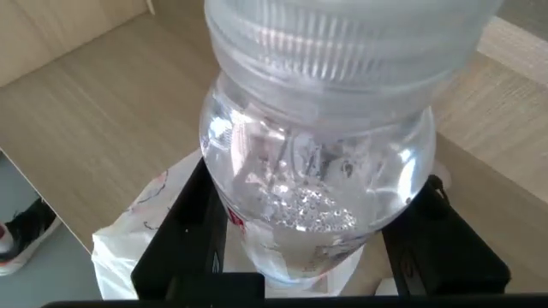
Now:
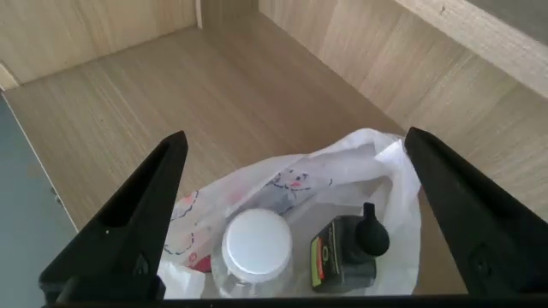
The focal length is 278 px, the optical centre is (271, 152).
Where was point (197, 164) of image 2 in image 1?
[168, 147]
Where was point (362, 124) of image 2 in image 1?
hidden
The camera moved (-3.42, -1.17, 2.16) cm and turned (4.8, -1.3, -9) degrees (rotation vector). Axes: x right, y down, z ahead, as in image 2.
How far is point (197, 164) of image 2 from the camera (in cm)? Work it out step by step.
Match in image 1: (168, 147)
Lens distortion: small
Corrected for the turn = (168, 147) rotated by (-4.8, 1.3, 9) degrees = (175, 155)
Disparity in x = 175 − 197 = -22 px
Pixels from centre = 175 − 271 = -96 px
Depth = (focal length × move right − pixels from centre × move ahead) ÷ disparity = (278 × (-3.42) − (-96) × 2.16) ÷ (-22) = (-950.76 − (-207.36)) ÷ (-22) = -743.4 ÷ (-22) = 33.8 cm
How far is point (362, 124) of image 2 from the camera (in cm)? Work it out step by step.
Match in image 1: hidden, so can't triangulate
Depth ≈ 40.9 cm
